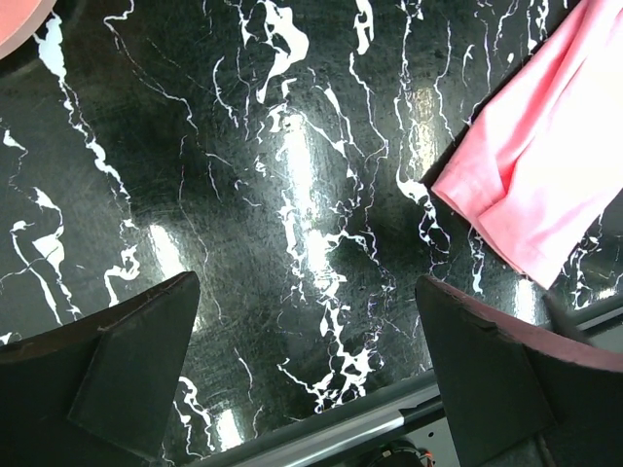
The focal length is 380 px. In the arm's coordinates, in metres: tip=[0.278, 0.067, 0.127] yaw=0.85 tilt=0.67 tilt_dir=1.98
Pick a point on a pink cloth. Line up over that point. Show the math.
Pink cloth: at (535, 170)
Spot straight below the gripper: (254, 221)
Offset right in the image: about 0.231 m
Offset up in the image: about 0.030 m
Image right, in the arm's axes = (cos(yaw), sin(yaw)) = (cos(0.85), sin(0.85)) = (0.660, 0.751)
Image up, in the arm's axes = (-sin(yaw), cos(yaw)) = (-0.751, 0.660)
Move = offset right * image right + offset up * image up = 0.231 * (0.660, 0.751) + 0.030 * (-0.751, 0.660) = (0.130, 0.193) m
New position = tip + move = (0.278, 0.067) + (0.130, 0.193) = (0.408, 0.260) m
Length of the move = sqrt(0.130^2 + 0.193^2) = 0.233 m
Lined up already (within 0.02 m)? 0.233 >= 0.02, so no
